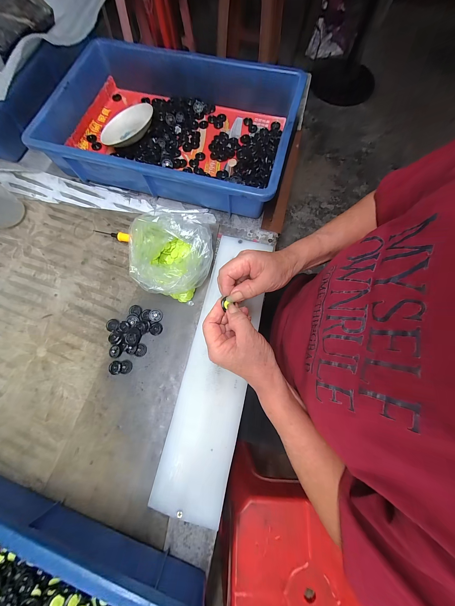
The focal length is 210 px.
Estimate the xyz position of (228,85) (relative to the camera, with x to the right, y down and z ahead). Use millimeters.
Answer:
(2, -439, 419)

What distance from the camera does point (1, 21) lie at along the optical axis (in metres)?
0.339

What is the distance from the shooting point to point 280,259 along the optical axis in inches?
10.22

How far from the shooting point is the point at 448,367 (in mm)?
130

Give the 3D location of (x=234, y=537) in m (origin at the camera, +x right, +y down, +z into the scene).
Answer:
(0.013, 0.455, 0.404)

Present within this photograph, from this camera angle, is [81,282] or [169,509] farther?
[81,282]

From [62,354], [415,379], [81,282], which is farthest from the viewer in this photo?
[81,282]

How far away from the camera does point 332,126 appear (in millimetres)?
1191

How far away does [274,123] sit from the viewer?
42.8cm

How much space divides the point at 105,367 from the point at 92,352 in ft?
0.108

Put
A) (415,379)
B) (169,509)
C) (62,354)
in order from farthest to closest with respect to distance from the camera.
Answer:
(62,354) → (169,509) → (415,379)

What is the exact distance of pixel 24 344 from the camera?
0.324m

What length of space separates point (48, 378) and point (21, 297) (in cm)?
14.6

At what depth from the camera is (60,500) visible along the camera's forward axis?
0.881 feet

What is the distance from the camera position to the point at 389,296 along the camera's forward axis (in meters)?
0.176

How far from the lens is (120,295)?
35.1 centimetres

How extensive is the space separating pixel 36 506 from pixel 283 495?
40.9 centimetres

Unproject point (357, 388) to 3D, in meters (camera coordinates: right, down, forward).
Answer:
(0.111, 0.073, 0.178)

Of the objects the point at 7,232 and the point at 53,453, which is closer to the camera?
the point at 53,453

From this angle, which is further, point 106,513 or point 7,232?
point 7,232

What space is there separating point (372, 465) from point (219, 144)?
0.528m

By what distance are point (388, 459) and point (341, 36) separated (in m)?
2.058

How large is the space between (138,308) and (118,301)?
0.040 metres
